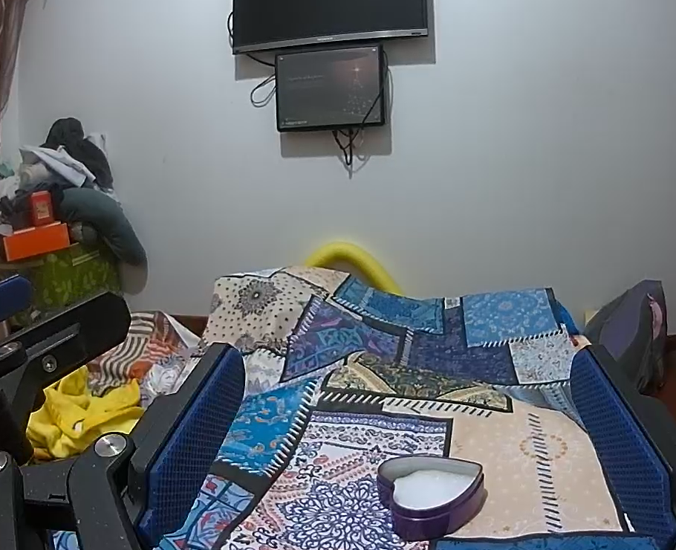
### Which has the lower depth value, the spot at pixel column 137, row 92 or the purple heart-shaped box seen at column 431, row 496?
The purple heart-shaped box seen at column 431, row 496.

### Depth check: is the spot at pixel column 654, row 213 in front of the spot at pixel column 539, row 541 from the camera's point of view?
No.

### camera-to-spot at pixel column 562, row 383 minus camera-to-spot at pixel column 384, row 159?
-0.89 m.

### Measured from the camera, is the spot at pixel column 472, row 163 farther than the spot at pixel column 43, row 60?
No.

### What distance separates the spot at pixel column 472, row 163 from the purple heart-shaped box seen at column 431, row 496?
1.36 m.

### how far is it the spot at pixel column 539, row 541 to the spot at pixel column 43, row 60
2.55 m.

